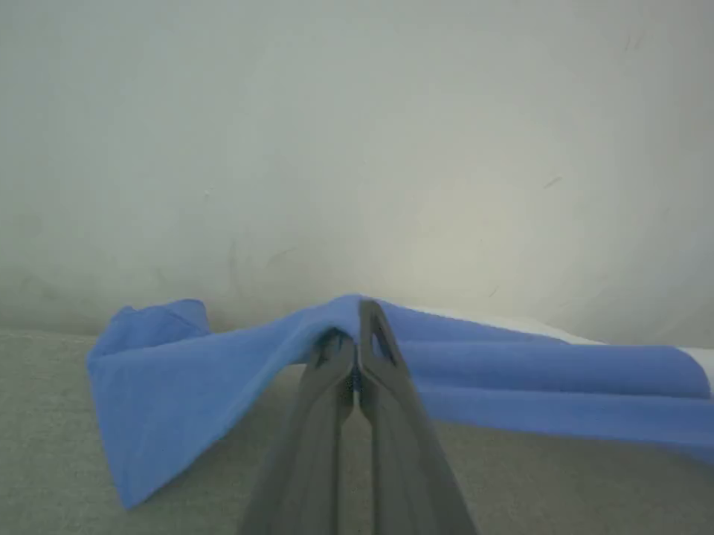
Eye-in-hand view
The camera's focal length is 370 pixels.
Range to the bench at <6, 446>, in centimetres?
16.7 cm or so.

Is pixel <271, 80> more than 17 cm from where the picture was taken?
yes

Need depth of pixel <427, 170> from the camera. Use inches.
Around 10.5 in.

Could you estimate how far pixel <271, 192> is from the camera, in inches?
It's roughly 10.8 in from the lens.

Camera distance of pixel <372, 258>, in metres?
Its depth is about 0.328 m.

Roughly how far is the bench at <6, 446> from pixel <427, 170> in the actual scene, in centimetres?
~28.3 cm

